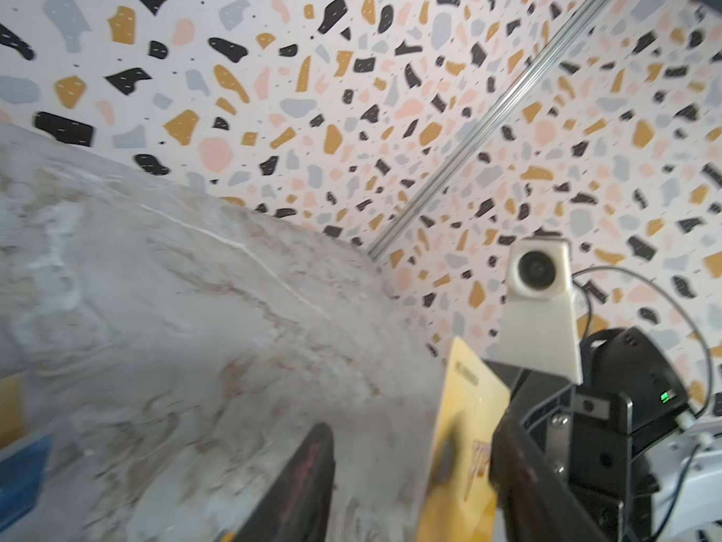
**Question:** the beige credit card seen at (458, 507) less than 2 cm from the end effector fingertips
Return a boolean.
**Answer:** false

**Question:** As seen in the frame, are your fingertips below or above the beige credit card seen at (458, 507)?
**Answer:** above

